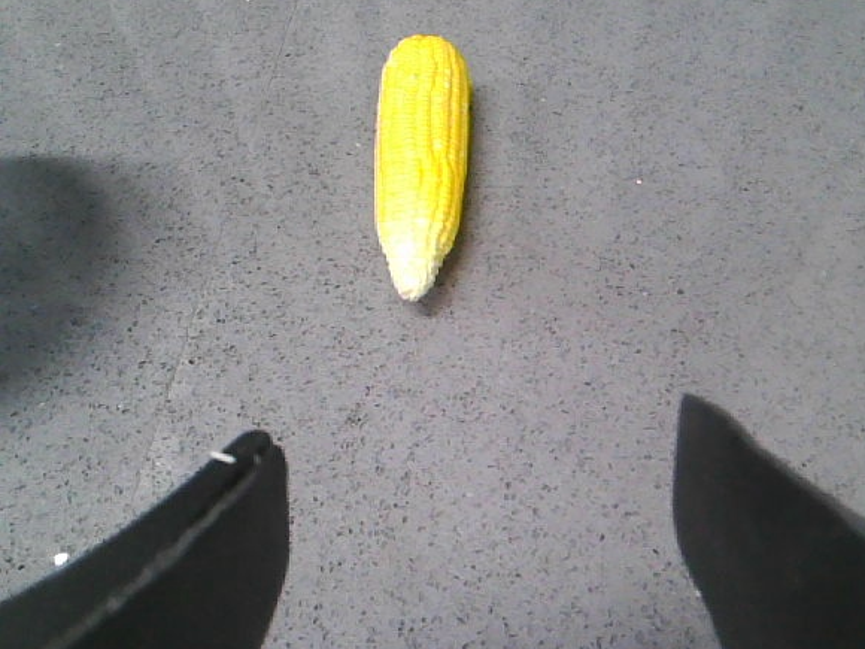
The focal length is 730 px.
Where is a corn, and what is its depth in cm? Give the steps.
Pixel: (424, 84)
Edge pixels: (377, 165), (466, 171)
Size in the image = sqrt((466 - 377)^2 + (171 - 165)^2) = 89 px
True size ≈ 4.5 cm
Distance from the camera = focal length * true size / size in the image = 730 * 4.5 / 89 = 36.9 cm
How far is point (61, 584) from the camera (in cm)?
7.4
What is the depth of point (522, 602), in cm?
26.9
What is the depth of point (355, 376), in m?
0.33
